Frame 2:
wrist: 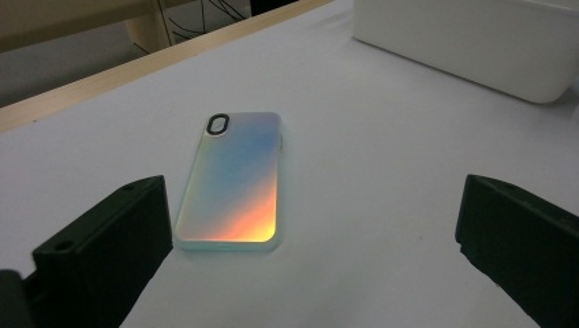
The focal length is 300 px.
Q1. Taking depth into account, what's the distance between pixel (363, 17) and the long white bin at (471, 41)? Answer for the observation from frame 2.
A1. ~142 mm

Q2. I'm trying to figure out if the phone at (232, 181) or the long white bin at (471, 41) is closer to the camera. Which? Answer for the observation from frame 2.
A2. the phone

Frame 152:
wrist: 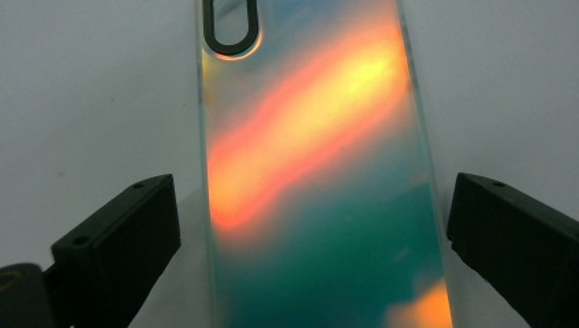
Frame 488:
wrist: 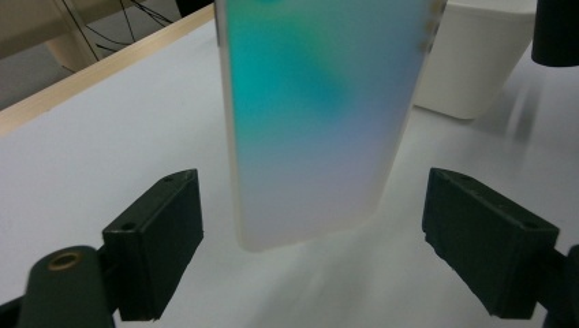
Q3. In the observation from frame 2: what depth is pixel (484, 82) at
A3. ~337 mm

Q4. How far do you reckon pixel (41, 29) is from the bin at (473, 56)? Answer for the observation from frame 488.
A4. ~1701 mm

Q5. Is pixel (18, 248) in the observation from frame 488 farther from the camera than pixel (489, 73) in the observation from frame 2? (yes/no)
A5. no

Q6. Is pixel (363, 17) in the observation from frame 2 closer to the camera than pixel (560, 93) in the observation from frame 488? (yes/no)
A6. no

